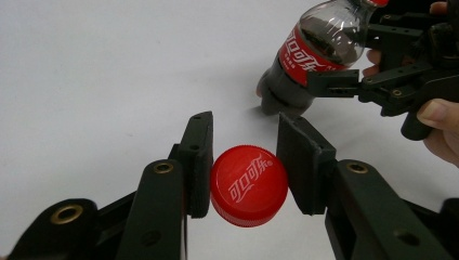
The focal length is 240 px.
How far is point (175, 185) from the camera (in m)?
0.067
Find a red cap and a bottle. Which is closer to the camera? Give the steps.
Red cap: at (249, 186), depth ~ 8.8 cm
Bottle: at (323, 47), depth ~ 19.9 cm
Compare the depths: 8.8 < 19.9
Closer: red cap
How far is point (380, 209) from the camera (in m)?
0.058
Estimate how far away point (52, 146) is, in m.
0.204
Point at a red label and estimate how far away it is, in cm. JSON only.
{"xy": [300, 61], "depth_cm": 21.3}
